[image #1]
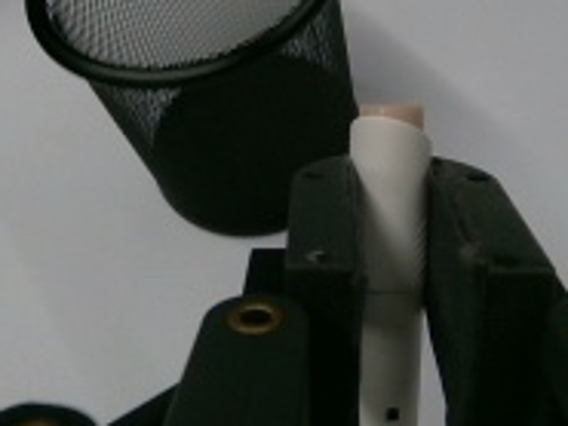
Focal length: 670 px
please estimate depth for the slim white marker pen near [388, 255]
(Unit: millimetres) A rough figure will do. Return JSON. {"estimate_mm": 95}
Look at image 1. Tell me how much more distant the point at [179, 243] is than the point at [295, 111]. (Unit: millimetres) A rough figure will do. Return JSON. {"estimate_mm": 60}
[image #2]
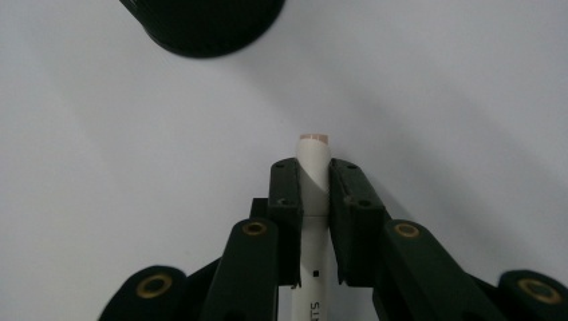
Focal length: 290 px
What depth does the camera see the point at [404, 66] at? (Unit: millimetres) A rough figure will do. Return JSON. {"estimate_mm": 135}
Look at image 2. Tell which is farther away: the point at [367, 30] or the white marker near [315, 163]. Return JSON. {"estimate": "point at [367, 30]"}
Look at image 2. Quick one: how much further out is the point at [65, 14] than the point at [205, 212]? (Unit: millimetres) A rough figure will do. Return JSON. {"estimate_mm": 24}
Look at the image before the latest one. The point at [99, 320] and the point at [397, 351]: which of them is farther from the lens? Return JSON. {"estimate": "point at [99, 320]"}
